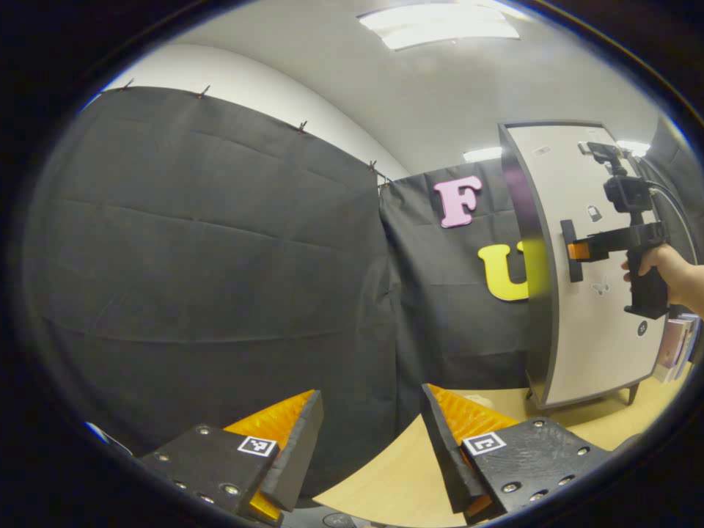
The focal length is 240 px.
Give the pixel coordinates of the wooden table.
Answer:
[402,477]

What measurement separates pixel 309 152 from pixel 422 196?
767 millimetres

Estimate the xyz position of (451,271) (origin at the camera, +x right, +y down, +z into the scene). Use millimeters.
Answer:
(505, 44, 1119)

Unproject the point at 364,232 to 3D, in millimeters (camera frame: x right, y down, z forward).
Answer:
(72, -201, 1316)

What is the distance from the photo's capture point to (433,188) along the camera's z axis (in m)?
1.386

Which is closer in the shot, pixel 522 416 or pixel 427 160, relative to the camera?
pixel 522 416

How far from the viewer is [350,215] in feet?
4.154

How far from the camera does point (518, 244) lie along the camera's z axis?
98.6cm

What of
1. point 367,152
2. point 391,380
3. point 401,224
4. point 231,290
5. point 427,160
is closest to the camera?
point 231,290

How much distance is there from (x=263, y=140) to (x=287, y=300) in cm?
81.4

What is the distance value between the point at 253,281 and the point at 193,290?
0.735 feet

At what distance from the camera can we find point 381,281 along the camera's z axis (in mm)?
1264

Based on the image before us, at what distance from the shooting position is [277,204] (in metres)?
0.910

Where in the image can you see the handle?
(569, 249)

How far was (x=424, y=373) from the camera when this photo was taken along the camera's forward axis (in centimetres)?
100.1

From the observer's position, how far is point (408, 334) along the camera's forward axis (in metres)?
1.108

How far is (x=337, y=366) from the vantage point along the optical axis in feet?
3.082

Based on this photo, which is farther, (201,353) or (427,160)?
(427,160)

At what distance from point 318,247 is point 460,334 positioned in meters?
0.803
